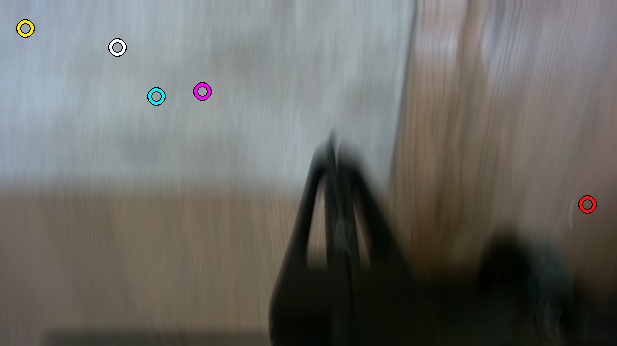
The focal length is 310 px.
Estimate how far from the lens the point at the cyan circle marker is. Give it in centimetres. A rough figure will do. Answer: 46
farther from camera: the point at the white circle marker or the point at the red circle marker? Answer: point at the red circle marker
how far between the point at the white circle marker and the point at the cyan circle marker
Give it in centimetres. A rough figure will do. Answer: 8
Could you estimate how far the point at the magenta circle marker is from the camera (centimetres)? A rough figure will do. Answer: 45
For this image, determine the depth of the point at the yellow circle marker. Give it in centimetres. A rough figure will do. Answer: 43
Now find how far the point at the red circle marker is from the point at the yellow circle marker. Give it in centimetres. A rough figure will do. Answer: 90
